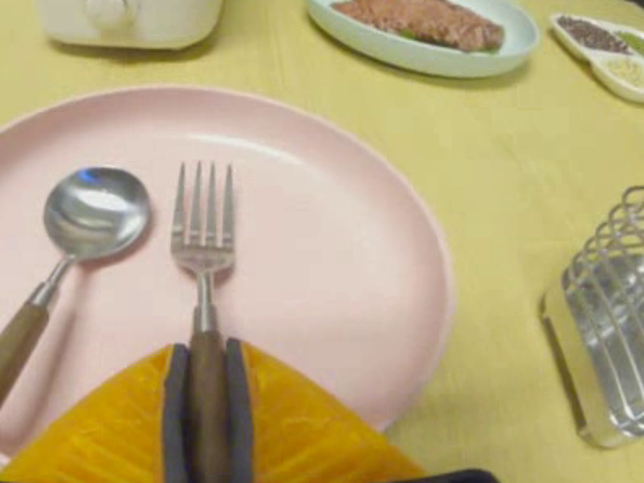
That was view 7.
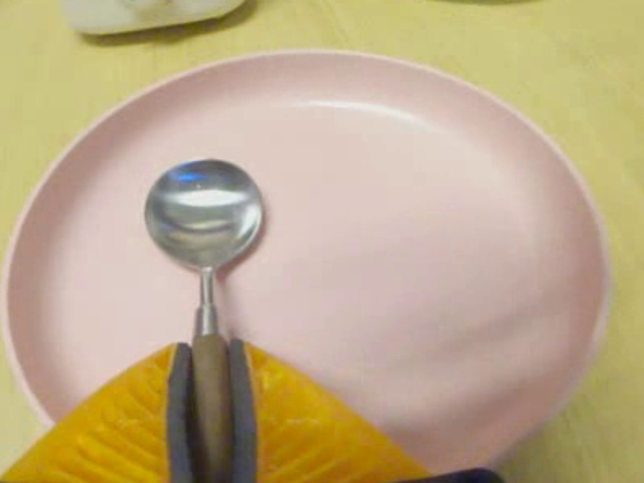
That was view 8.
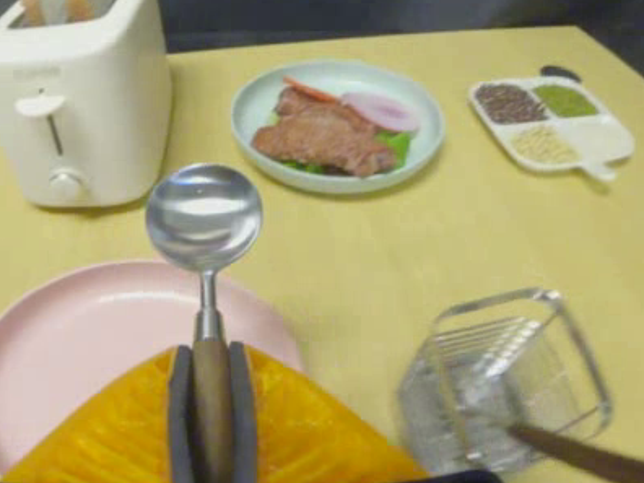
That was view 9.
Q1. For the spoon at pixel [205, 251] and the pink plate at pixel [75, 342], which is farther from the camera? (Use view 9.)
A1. the pink plate

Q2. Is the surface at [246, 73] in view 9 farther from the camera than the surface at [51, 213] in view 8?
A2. yes

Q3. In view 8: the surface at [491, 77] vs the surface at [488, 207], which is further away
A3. the surface at [491, 77]

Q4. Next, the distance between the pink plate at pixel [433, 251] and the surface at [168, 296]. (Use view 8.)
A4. roughly 3.9 in

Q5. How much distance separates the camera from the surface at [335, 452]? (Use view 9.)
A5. roughly 3.9 in

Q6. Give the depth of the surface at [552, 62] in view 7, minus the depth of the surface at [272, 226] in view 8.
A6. 8.6 in

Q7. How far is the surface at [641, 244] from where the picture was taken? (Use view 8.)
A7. roughly 8.0 in

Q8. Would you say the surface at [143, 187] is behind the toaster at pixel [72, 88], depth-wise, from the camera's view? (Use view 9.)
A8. yes

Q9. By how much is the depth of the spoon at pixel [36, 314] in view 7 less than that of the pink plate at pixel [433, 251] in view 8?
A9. 1.6 in

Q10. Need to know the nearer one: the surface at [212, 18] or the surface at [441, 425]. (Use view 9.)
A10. the surface at [441, 425]

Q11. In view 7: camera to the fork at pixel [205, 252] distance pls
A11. roughly 8.2 in

